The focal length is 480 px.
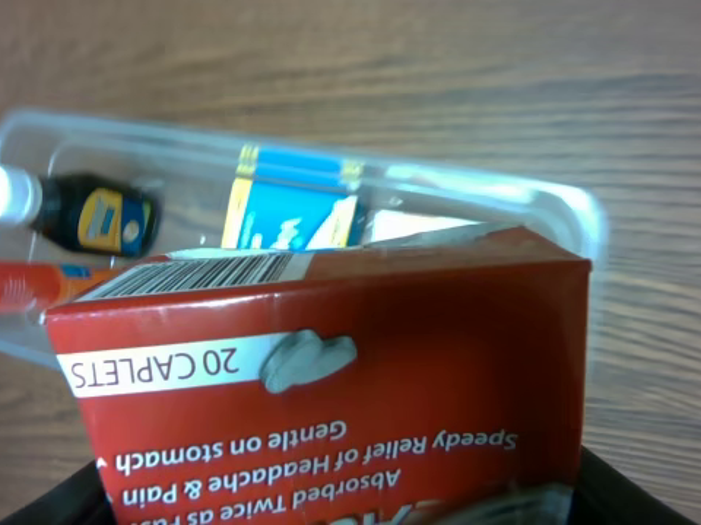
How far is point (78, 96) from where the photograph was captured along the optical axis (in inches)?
14.76

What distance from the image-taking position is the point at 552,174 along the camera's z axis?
0.285 m

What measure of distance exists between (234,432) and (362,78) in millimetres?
297

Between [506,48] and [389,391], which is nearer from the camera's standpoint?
[389,391]

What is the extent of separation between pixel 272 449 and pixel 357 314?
22 millimetres

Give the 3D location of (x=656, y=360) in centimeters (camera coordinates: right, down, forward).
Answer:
(17.1, 5.5, 26.4)

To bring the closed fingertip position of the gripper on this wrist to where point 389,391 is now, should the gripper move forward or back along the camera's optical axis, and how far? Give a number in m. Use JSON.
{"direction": "back", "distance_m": 0.033}

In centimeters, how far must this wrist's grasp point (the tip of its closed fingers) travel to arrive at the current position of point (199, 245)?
26.9

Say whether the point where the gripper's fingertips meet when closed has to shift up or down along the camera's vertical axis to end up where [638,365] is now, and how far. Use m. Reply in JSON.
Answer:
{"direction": "down", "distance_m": 0.024}

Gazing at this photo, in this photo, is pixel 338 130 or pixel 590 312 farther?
pixel 338 130

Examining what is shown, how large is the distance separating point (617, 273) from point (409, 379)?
0.841 feet

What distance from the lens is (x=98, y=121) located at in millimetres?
369

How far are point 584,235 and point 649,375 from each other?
0.281ft

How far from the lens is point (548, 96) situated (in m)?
0.288

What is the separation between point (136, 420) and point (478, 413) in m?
0.045

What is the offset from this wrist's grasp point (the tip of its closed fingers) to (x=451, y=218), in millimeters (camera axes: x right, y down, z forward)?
(64, -62, 201)

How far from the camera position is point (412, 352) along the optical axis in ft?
0.200

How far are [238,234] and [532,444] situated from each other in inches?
9.76

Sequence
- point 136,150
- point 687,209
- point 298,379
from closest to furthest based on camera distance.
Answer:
point 298,379, point 687,209, point 136,150

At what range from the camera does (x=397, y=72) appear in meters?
0.313

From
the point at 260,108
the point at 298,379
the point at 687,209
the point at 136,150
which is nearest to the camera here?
the point at 298,379

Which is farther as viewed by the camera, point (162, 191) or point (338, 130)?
point (162, 191)

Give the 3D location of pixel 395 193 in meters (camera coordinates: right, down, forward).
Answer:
(0.029, -0.045, 0.307)

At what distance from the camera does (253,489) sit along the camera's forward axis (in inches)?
2.51

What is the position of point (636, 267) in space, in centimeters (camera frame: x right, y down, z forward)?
(16.3, 0.3, 27.0)

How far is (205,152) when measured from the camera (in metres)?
0.343

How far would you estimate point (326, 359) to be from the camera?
0.060 m
